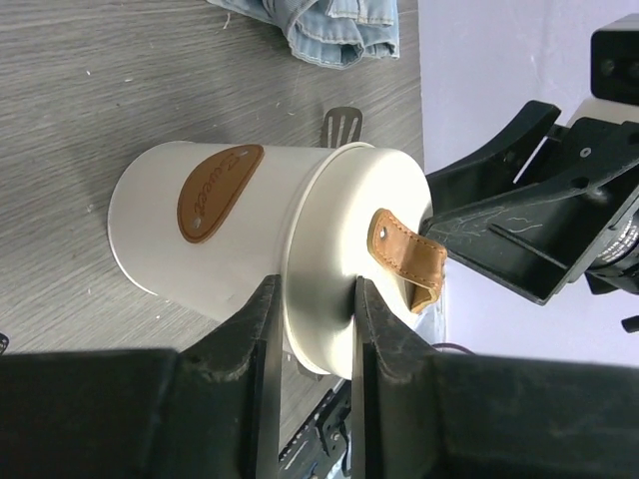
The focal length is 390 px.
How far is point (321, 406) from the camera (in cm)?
46.0
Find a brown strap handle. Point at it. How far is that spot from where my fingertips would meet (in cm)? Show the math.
Where the fingertips would meet: at (313, 286), depth ≈ 14.9 cm
Brown strap handle: at (415, 258), depth ≈ 16.0 cm
Forward = object depth - fingertip depth = 16.0 - 14.9 = 1.1 cm
Right of the fingertips ≈ 4.1 cm
Down from the fingertips ≈ -1.0 cm
Total distance = √(forward² + right² + down²) = √(1.1² + 4.1² + (-1.0)²) = 4.4 cm
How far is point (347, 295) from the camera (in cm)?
14.1
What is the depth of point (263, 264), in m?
0.150
